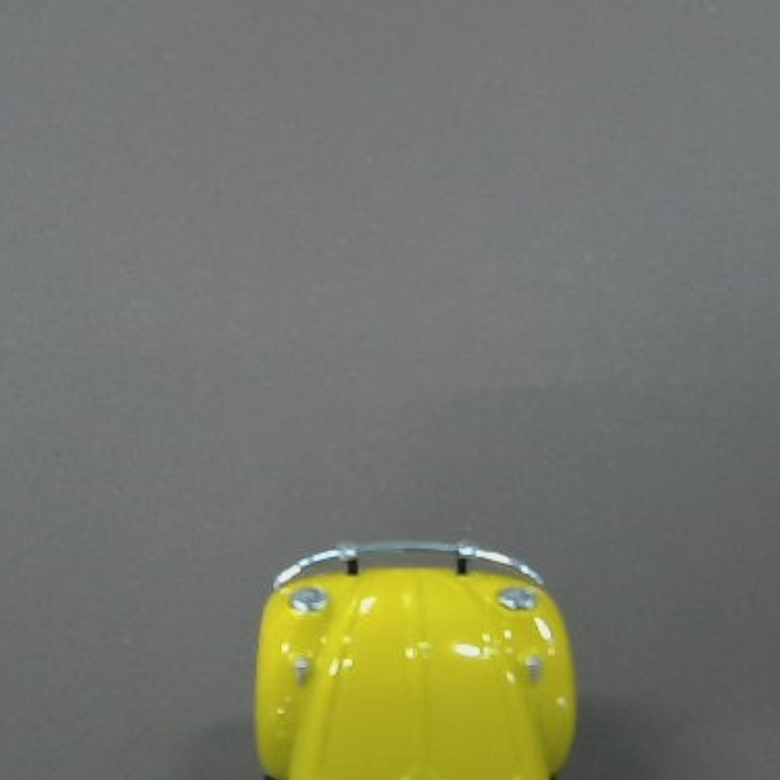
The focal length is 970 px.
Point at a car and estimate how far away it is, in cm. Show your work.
Position in the image: (416, 676)
Opposite edges: (257, 735), (572, 735)
Apparent size = 572 - 257 = 315 px
Physical size ≈ 4.6 cm
Depth = focal length * physical size / apparent size = 970 * 4.6 / 315 = 14.2 cm
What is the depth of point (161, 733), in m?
0.19
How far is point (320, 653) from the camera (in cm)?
13.7
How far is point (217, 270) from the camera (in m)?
0.22
